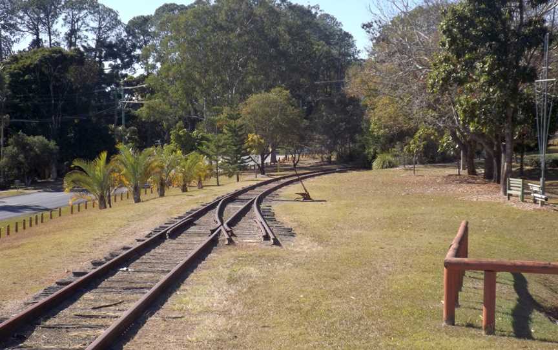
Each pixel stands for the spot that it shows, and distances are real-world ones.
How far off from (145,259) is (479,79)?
16.6m

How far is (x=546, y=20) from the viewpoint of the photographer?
25.0m

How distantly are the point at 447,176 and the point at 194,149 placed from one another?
2277 centimetres

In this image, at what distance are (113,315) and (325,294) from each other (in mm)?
3032

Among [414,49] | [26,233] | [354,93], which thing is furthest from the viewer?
[354,93]

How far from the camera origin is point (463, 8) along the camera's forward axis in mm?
23531

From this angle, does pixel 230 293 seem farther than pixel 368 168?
No

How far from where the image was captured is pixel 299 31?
227 ft

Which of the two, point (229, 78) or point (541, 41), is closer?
point (541, 41)

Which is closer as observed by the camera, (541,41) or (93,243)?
(93,243)

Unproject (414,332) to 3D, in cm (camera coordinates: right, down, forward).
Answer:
(160, 185, 700)

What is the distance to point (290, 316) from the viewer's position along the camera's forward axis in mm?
7680

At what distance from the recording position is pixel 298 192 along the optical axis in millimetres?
28516

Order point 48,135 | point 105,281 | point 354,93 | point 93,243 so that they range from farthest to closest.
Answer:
point 48,135 → point 354,93 → point 93,243 → point 105,281

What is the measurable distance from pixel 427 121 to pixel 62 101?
43.9m

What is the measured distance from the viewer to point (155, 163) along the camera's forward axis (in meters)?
28.1

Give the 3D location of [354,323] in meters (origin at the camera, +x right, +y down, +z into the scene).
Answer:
(0.93, 1.83, 7.37)

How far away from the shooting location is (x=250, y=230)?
1564 centimetres

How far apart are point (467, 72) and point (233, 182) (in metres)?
17.8

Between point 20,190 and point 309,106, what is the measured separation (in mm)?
34725

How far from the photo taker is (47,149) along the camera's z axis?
54906mm

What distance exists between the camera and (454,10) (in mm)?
23531

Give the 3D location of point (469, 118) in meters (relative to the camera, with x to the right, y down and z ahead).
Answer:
(7.77, -2.31, 24.36)
